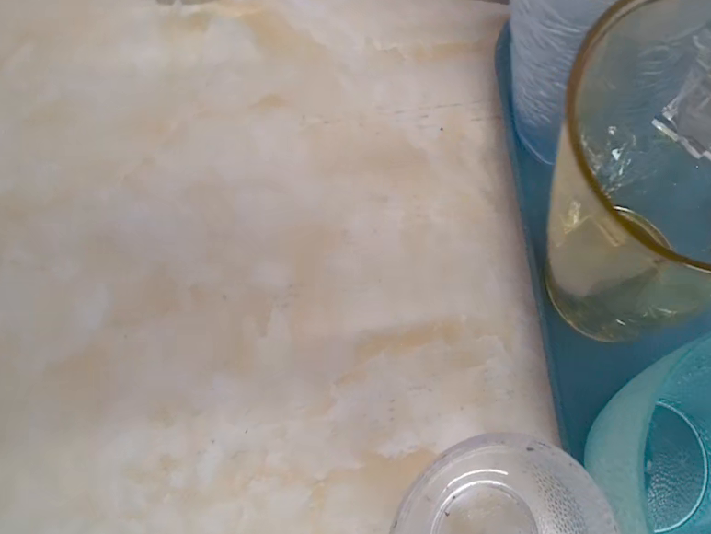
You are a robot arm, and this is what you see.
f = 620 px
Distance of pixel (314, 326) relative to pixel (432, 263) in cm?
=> The direct distance between pixel (432, 263) and pixel (314, 326) works out to 6.0 centimetres.
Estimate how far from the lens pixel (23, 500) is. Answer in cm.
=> The depth of pixel (23, 500) is 27.7 centimetres.
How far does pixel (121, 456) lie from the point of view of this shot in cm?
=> Looking through the camera, pixel (121, 456) is about 27.7 centimetres away.
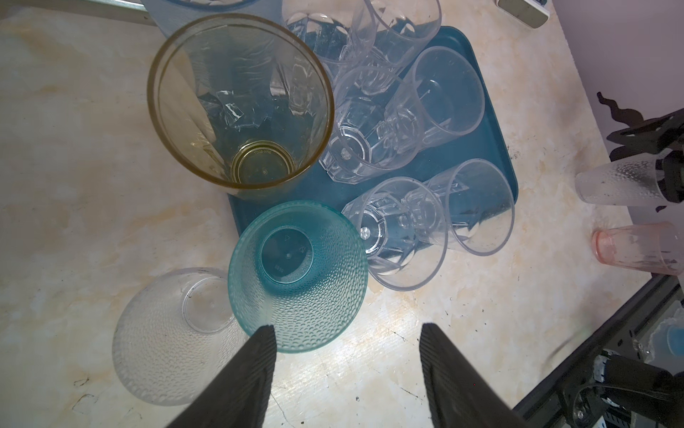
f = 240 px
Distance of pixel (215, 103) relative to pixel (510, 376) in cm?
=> The direct distance between pixel (510, 376) and pixel (215, 103) works out to 43.9 centimetres.
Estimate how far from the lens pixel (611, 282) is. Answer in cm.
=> The depth of pixel (611, 282) is 41.8 centimetres.
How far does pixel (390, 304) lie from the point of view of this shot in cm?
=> Looking through the camera, pixel (390, 304) is about 27.6 centimetres away.
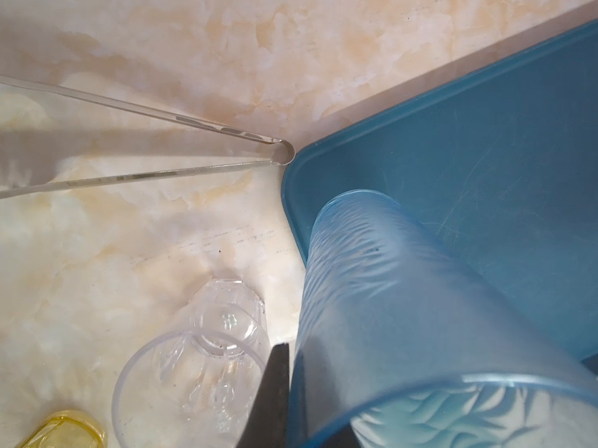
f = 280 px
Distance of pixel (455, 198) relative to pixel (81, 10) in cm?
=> The direct distance between pixel (81, 10) and pixel (455, 198) works out to 30.5 centimetres.
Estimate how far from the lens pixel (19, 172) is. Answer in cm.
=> The depth of pixel (19, 172) is 19.5 centimetres.
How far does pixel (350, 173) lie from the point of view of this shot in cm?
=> Looking through the camera, pixel (350, 173) is about 21.4 centimetres away.
